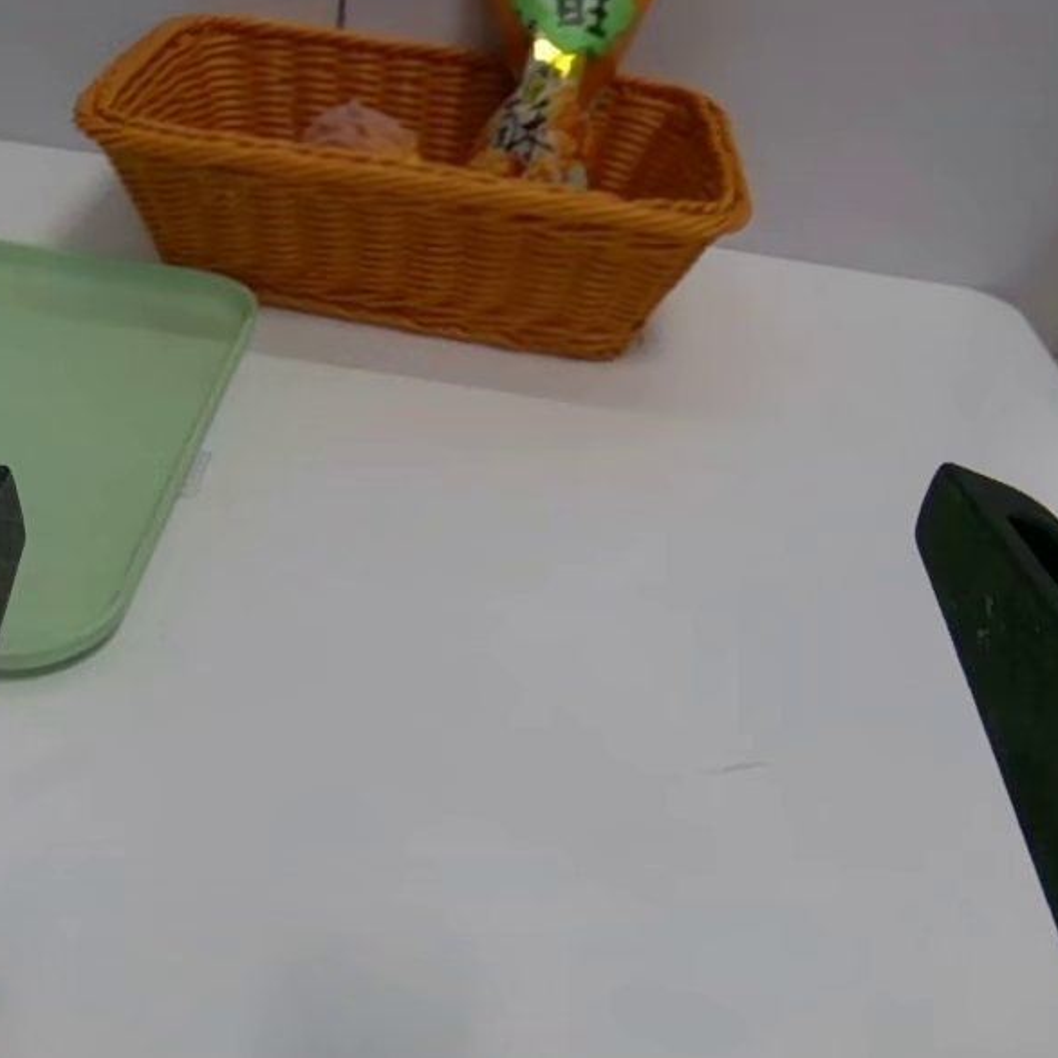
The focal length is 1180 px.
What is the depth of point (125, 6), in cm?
63.4
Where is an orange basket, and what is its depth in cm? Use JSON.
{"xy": [432, 246], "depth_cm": 51.0}
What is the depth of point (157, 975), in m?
0.28
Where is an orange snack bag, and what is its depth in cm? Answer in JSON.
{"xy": [593, 2], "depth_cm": 54.2}
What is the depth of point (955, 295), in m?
0.66
